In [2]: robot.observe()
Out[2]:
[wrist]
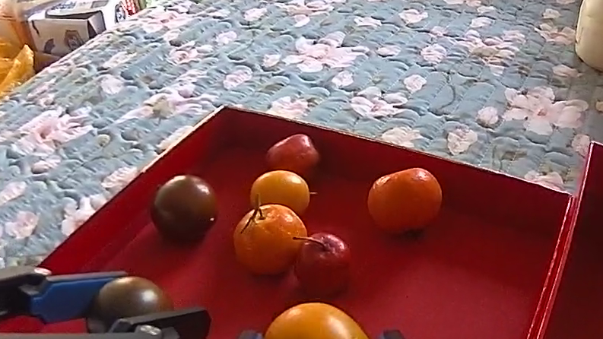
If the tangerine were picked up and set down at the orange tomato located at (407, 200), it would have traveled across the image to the right.
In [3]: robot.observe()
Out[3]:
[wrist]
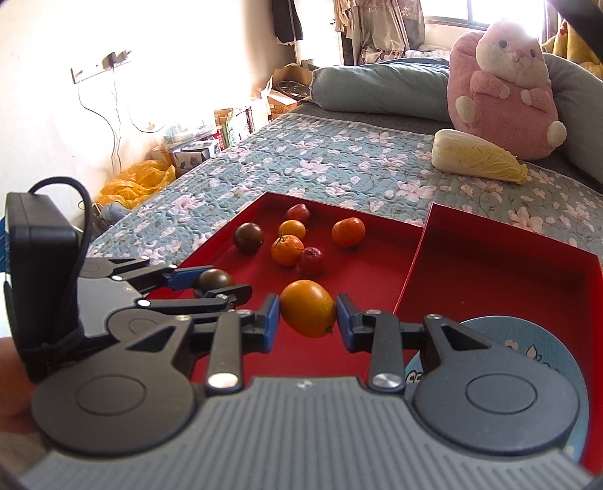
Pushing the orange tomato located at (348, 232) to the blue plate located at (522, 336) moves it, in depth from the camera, closer
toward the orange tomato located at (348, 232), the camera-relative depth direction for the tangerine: farther
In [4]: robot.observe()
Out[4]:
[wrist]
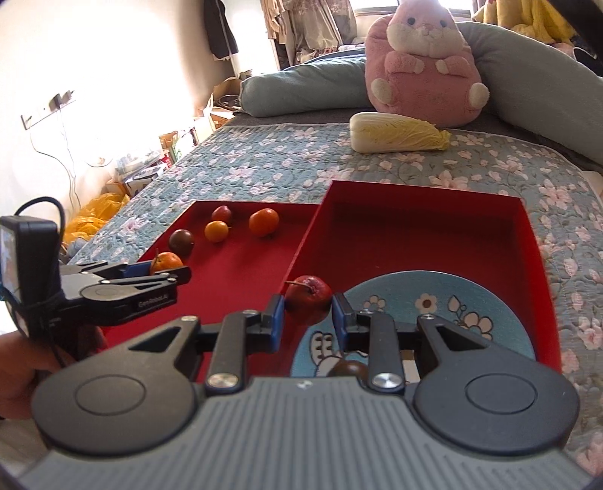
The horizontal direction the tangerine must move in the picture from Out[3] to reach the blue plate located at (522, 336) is right.
